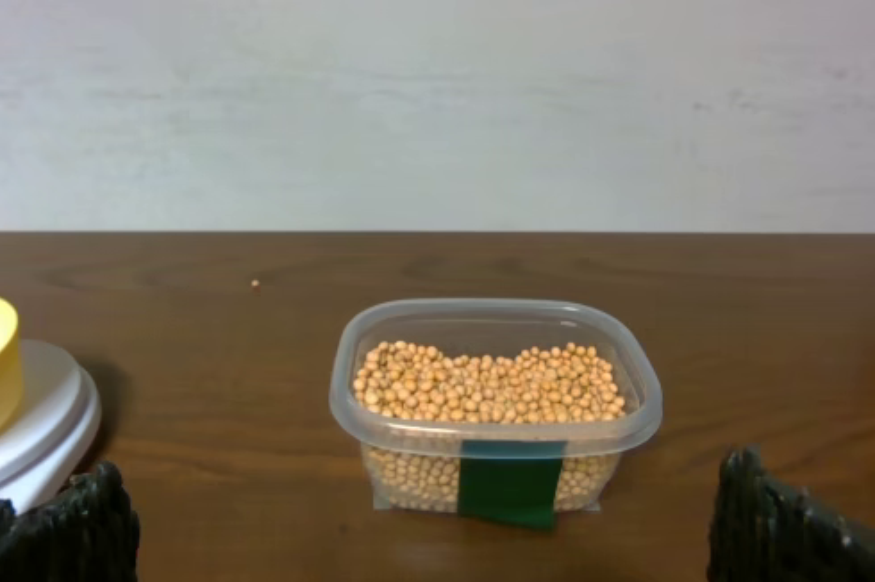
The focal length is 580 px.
Right or left — which way should the gripper go to line up with the white scale near (x=18, y=465)?
(A) right
(B) left
B
Does 97 mm of forward motion overshoot the white scale near (x=18, y=465), in terms of where the gripper's fingertips end up?
(A) No
(B) Yes
A
